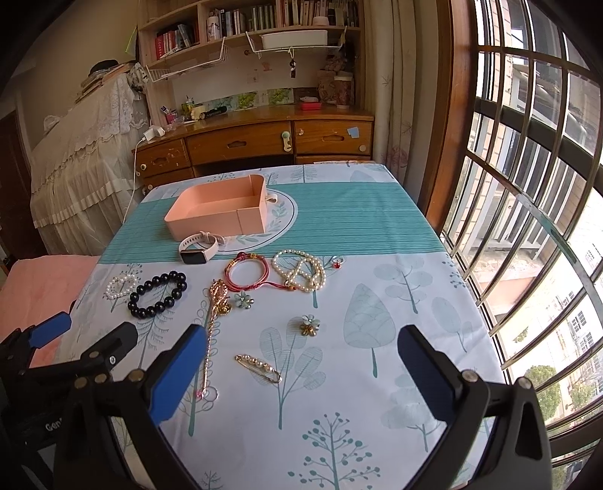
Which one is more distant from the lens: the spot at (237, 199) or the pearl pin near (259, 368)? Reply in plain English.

The spot at (237, 199) is further.

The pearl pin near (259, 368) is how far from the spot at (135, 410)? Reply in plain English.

That's roughly 0.179 metres.

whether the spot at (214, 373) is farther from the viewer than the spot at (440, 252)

no

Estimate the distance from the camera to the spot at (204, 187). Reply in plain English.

Somewhere near 0.431 metres.

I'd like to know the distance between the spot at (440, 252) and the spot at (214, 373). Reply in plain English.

approx 0.352 metres

